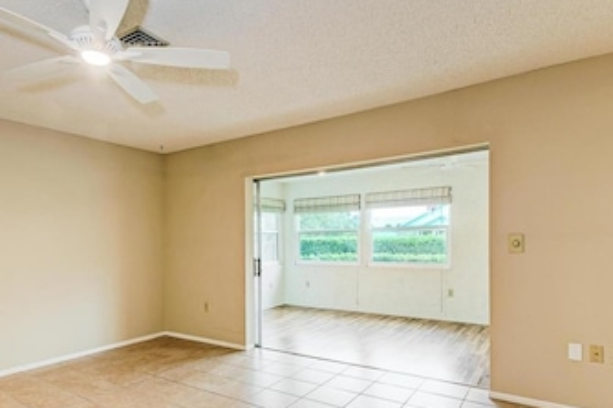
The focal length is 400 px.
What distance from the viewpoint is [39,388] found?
9.98 feet

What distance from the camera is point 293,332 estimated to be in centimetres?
551

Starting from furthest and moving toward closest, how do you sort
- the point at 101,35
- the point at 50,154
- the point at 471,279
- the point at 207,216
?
the point at 471,279 → the point at 207,216 → the point at 50,154 → the point at 101,35

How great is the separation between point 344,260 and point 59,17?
587 centimetres

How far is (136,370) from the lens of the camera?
365 cm

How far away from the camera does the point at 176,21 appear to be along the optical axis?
222 cm

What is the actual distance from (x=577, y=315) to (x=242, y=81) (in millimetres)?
2950

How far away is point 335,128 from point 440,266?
3363 millimetres

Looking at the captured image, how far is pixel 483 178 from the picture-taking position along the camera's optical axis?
6.42 meters

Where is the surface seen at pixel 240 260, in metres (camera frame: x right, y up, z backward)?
(-0.83, -0.69, -4.65)

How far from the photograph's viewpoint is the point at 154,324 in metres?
4.98

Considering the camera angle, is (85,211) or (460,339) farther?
(460,339)

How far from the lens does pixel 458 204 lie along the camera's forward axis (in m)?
6.54

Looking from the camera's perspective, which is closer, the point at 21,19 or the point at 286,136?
the point at 21,19

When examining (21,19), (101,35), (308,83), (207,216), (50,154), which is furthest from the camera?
(207,216)

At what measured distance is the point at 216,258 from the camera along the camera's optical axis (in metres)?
4.81

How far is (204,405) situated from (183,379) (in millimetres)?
630

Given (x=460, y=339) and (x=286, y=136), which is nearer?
(x=286, y=136)

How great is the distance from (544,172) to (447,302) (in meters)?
3.53

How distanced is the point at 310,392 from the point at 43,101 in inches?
133

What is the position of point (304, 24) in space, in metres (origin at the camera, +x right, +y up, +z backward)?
(-0.05, 1.00, -2.43)

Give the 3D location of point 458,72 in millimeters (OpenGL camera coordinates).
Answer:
(1040, 936, -3313)

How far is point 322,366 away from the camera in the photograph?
4.05 metres
